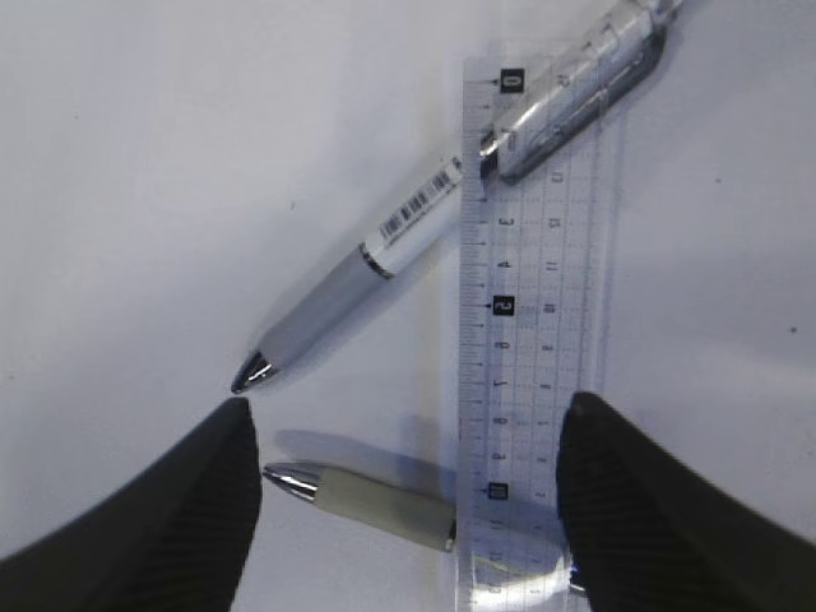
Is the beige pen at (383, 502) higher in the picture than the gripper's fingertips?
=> No.
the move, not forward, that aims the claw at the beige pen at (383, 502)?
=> It needs 0.5 cm left and 5.4 cm down.
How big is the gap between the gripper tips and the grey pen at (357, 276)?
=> Around 4.3 cm to the grey pen at (357, 276).
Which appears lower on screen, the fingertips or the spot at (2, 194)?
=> In the camera image, the fingertips appear lower than the spot at (2, 194).
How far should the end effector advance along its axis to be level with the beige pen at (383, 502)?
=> Still 3.3 cm.
